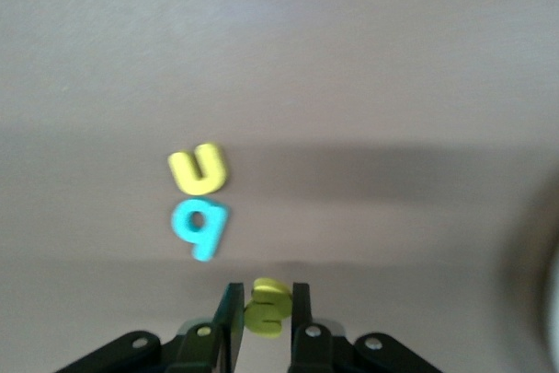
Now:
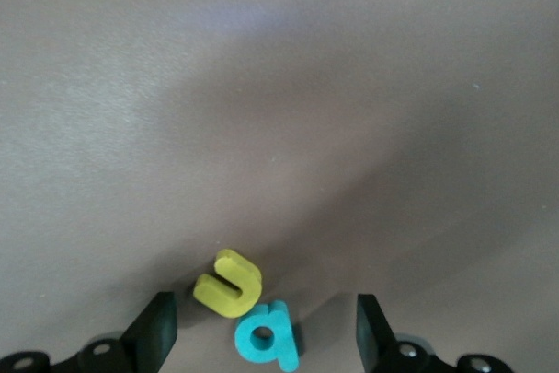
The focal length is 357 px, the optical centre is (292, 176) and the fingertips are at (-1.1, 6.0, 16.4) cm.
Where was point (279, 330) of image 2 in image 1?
[212, 223]
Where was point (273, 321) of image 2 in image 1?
[213, 214]
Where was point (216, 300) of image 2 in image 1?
[182, 173]
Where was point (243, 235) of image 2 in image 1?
[230, 140]
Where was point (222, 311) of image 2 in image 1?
[180, 183]
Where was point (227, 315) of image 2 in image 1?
[182, 188]
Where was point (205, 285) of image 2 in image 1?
[181, 157]
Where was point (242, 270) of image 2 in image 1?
[214, 162]
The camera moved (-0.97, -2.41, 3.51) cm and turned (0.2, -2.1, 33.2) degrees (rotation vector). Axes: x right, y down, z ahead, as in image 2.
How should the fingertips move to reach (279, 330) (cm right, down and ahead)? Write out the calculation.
In image 1: (212, 223)
Lens distortion: small
Corrected for the turn = (212, 223) rotated by (-0.2, 2.1, -33.2) degrees = (264, 256)
Shift in y = 256 - 330 = -74 px
Pixels from centre = 256 - 176 = 80 px
Depth = (focal length × move down - pixels from centre × move ahead) / shift = (357 × (-2.41) - 80 × 3.51) / (-74) = (-860.37 - 280.8) / (-74) = -1141.17 / (-74) = 15.4 cm
Right of the camera = (x - centre x) × depth / focal length = (279 - 292) × 15.4 / 357 = -0.6 cm
Down from the camera = (y - centre y) × depth / focal length = (330 - 176) × 15.4 / 357 = 6.6 cm
From the fingertips = (right, down, depth) - fingertips = (-0.6, 6.6, 15.4) - (-1.1, 6.0, 16.4) = (0.5, 0.6, -1.0) cm
Between the fingers? yes
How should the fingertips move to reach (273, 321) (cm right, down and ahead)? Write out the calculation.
In image 1: (213, 214)
Lens distortion: small
Corrected for the turn = (213, 214) rotated by (-0.2, 2.1, -33.2) degrees = (260, 248)
Shift in y = 248 - 321 = -73 px
Pixels from centre = 248 - 176 = 72 px
Depth = (focal length × move down - pixels from centre × move ahead) / shift = (357 × (-2.41) - 72 × 3.51) / (-73) = (-860.37 - 252.72) / (-73) = -1113.09 / (-73) = 15.2 cm
Right of the camera = (x - centre x) × depth / focal length = (273 - 292) × 15.2 / 357 = -0.8 cm
Down from the camera = (y - centre y) × depth / focal length = (321 - 176) × 15.2 / 357 = 6.2 cm
From the fingertips = (right, down, depth) - fingertips = (-0.8, 6.2, 15.2) - (-1.1, 6.0, 16.4) = (0.3, 0.2, -1.2) cm
Between the fingers? yes
